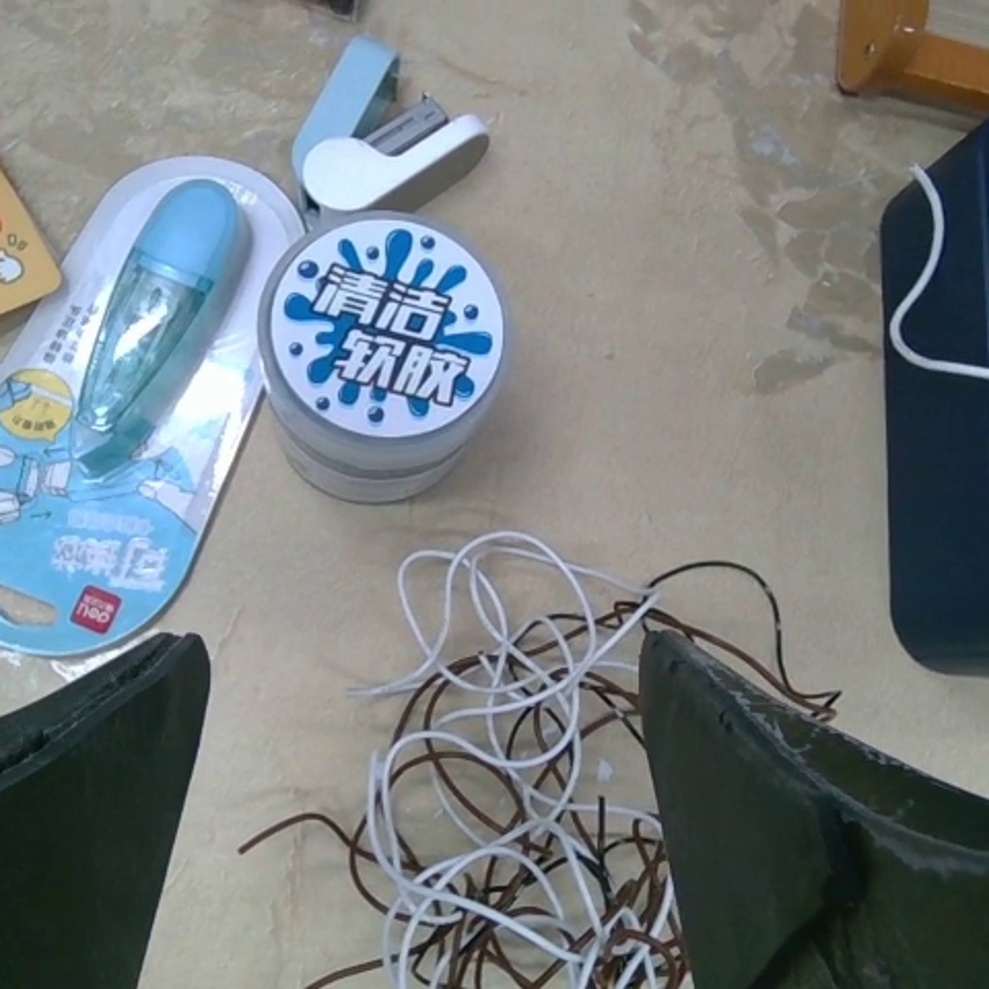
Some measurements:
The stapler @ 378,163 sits 18.4 cm from the gripper's fingertips.
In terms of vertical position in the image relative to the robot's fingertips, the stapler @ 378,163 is further up.
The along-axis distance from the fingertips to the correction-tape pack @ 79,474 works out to 10.7 cm.
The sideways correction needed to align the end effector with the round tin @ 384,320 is 1.3 cm to the left.
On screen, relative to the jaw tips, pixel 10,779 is lower.
